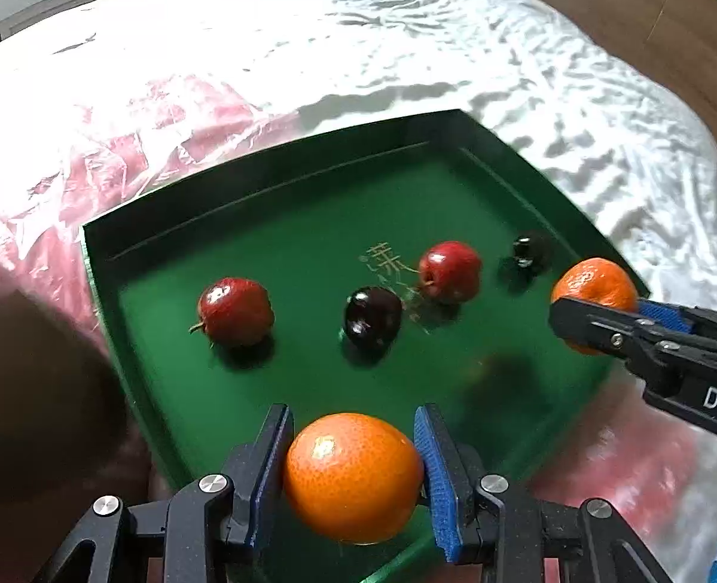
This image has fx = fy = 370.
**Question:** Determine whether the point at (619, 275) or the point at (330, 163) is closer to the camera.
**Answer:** The point at (619, 275).

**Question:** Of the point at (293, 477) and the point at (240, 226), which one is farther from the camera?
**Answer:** The point at (240, 226).

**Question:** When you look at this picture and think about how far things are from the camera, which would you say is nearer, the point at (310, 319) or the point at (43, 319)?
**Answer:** The point at (43, 319).

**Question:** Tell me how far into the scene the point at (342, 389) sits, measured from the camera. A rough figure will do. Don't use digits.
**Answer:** Seventeen centimetres.

